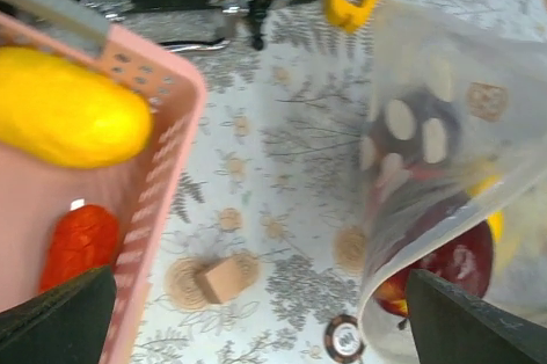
Question: Counting sideways only, which of the tan wooden block located at (225, 277) or the yellow fruit located at (44, 108) sits farther from the left side of the frame? Answer in JSON.
Answer: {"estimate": "the tan wooden block"}

Question: If the column index for the tan wooden block located at (225, 277) were accidentally copied from the loose chip located at (344, 339), would it be too large or too small, with columns numbered left to right? Answer in JSON.
Answer: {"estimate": "too large"}

Question: Would shifting the yellow fruit located at (44, 108) to the right, in the camera's view, reduce its clearance from the loose chip located at (344, 339)? Answer in JSON.
Answer: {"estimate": "yes"}

